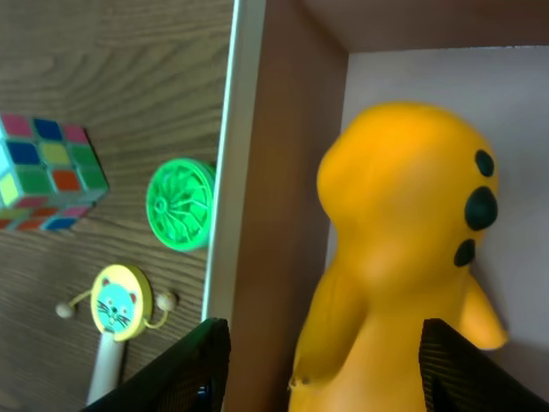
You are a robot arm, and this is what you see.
- Do you need to move left to be aligned with the orange toy at (x=407, y=242)? Write 1 for yes and 0 for no.
- 0
- how far do the fingers have to go forward to get to the orange toy at (x=407, y=242)
(in cm) Don't use digits.
- Three centimetres
- Based on the wrist camera, what up or down move of the end effector aligns it with the orange toy at (x=407, y=242) in cm? Don't use digits.
- One centimetre up
